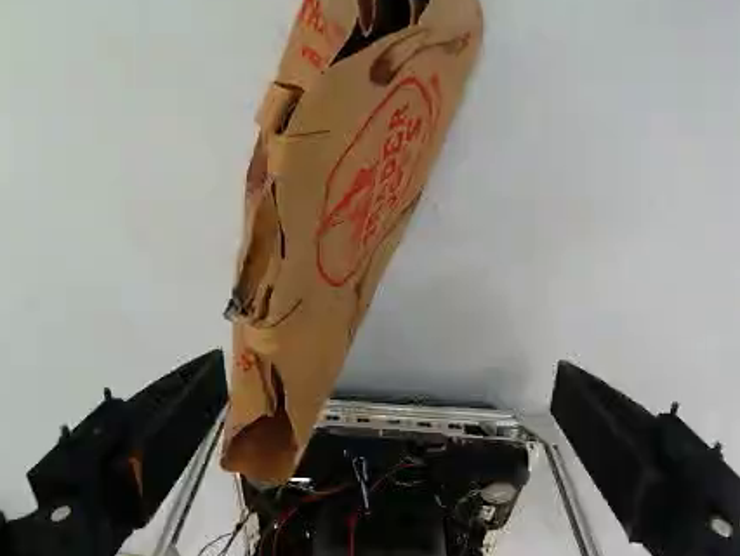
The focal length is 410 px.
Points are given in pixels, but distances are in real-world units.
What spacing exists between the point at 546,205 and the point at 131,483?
0.521 m

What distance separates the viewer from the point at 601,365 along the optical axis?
26.29 inches

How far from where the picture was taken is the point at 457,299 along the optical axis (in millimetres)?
610

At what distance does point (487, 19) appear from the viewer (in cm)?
41.5

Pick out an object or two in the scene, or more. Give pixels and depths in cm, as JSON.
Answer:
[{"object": "floor", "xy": [685, 150], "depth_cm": 47.2}]

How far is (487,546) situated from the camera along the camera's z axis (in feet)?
2.574

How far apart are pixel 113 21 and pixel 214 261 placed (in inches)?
11.69

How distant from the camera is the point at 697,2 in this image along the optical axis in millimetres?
391

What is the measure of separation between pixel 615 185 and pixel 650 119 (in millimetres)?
81

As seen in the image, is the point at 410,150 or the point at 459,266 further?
the point at 459,266

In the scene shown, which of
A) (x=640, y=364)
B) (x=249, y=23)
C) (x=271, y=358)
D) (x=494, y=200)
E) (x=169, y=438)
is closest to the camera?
(x=169, y=438)

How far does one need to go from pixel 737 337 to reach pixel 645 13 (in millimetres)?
521

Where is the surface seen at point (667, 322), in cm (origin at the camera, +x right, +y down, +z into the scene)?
(45.7, 6.7, 61.2)

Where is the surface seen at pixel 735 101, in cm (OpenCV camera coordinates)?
(41.2, -19.9, 43.9)

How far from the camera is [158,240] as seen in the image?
0.584 meters

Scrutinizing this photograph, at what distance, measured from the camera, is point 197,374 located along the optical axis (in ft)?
0.523

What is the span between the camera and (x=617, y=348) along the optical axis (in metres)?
0.646
